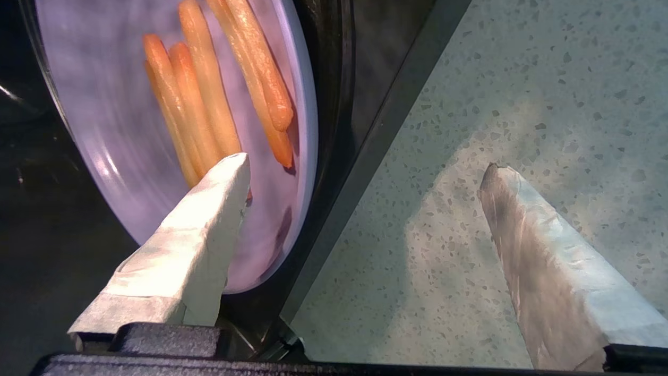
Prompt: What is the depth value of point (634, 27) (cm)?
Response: Depth: 11.4 centimeters.

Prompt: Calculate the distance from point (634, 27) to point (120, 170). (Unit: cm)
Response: I get 26.3 centimeters.

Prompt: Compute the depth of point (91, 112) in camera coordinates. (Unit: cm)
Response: Depth: 20.9 centimeters.

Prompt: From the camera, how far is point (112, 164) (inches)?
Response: About 8.6 inches.

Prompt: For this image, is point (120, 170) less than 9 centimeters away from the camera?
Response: No.

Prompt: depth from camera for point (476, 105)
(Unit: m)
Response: It's about 0.151 meters away.

